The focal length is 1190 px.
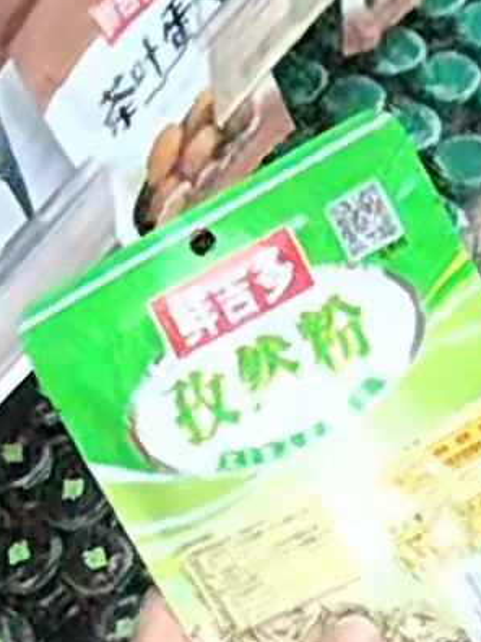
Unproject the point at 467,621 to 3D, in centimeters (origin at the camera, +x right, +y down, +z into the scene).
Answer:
(6.3, 8.4, 32.4)

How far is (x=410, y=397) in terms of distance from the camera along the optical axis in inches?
12.56

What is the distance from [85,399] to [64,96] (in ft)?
0.714

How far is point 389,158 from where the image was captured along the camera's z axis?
318 mm

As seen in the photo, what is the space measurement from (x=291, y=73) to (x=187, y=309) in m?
0.462

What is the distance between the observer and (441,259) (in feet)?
1.035

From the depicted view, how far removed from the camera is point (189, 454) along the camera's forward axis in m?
0.332

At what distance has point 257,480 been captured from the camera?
12.95 inches

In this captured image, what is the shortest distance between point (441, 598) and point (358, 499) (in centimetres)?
3.7

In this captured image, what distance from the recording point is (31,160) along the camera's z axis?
53.6cm

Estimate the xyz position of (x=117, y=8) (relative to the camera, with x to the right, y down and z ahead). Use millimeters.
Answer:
(-52, -134, 534)

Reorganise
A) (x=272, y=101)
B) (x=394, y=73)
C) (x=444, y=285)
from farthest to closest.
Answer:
(x=394, y=73), (x=272, y=101), (x=444, y=285)

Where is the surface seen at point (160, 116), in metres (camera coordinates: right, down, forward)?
(-0.037, -0.094, 0.565)

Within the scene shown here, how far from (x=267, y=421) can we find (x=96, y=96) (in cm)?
25.6

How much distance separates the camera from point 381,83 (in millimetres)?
756

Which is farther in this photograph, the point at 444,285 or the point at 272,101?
the point at 272,101

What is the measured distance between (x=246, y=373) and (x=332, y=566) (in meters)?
0.059

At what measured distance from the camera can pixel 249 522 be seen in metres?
0.332

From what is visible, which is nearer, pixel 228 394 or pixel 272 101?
pixel 228 394

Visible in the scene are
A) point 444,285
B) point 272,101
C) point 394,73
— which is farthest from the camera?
point 394,73

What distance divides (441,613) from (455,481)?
38 millimetres

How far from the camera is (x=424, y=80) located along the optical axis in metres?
0.751

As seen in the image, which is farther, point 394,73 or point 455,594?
point 394,73
